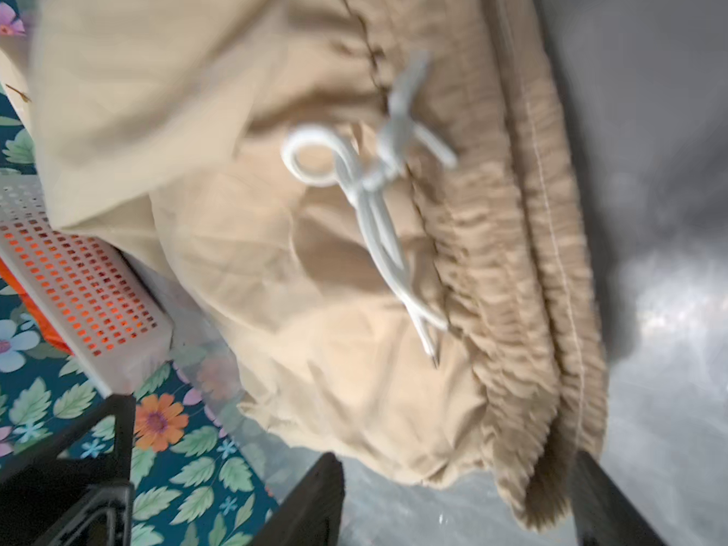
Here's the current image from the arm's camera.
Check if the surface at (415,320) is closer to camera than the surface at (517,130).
No
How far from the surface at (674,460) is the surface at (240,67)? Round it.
It's about 21 centimeters.
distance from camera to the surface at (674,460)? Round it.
About 12 centimeters from the camera.
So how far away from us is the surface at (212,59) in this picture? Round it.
I'd say 13 centimeters.
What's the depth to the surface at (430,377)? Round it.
17 centimeters from the camera.
